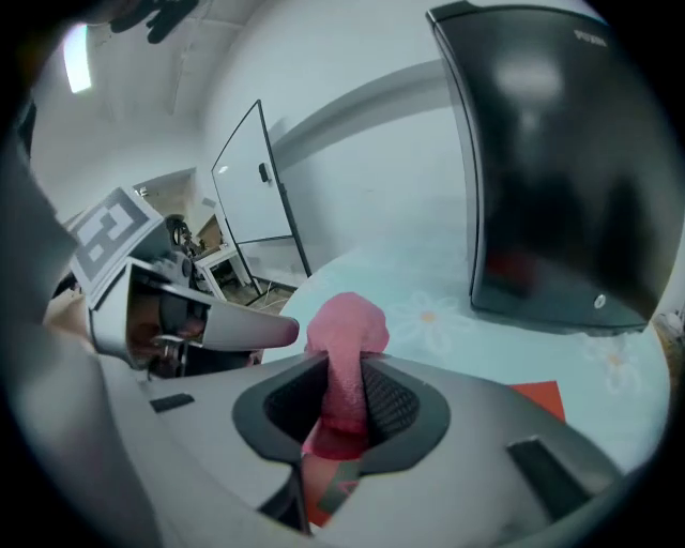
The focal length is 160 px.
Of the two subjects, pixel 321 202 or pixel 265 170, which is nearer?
pixel 265 170

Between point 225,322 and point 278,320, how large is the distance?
3.7 centimetres

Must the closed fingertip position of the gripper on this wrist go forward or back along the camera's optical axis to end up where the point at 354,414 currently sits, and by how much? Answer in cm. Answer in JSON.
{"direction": "back", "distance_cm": 2.6}

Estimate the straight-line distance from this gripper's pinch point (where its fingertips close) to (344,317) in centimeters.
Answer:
2.3

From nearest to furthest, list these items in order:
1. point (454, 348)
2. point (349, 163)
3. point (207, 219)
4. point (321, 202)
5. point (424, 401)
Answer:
1. point (424, 401)
2. point (454, 348)
3. point (349, 163)
4. point (321, 202)
5. point (207, 219)

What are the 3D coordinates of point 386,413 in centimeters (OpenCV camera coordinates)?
(2.2, 7.4, 6.6)

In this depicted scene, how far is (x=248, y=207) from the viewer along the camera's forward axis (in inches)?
43.38

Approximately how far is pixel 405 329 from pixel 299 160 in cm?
122.7

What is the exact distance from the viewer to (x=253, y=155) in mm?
814

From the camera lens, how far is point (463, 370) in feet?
0.529

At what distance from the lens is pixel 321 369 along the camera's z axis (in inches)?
3.43

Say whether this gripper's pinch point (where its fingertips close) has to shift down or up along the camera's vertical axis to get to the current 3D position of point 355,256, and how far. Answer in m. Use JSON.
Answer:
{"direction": "up", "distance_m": 0.110}

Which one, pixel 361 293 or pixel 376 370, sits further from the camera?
pixel 361 293

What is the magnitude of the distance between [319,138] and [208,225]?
3205 mm

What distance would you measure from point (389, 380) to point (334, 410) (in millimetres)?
47

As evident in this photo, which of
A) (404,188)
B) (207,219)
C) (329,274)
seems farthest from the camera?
(207,219)

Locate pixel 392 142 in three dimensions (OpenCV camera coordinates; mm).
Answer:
(236, -628, 651)

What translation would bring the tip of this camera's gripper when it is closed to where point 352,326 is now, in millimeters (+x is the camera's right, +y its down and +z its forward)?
(13, -14, 3)

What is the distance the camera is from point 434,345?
0.211 m

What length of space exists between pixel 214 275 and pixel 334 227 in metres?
2.759

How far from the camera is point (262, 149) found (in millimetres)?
746

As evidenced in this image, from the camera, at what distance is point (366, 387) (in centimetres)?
8.6

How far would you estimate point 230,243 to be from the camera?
2033mm

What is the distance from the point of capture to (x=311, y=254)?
1.372 meters

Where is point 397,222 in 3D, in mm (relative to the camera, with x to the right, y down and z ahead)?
(293, -268, 837)

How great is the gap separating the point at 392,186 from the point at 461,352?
0.809 m
